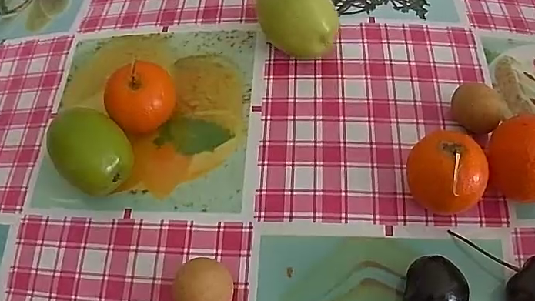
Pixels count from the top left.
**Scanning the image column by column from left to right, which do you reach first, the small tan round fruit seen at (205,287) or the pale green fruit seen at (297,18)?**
The small tan round fruit

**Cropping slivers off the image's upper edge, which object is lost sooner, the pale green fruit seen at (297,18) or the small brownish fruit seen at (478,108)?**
The pale green fruit

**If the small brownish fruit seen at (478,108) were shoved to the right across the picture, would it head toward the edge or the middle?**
The edge

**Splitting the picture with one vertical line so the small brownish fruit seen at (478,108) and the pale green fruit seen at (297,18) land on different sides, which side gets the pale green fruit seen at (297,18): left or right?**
Left

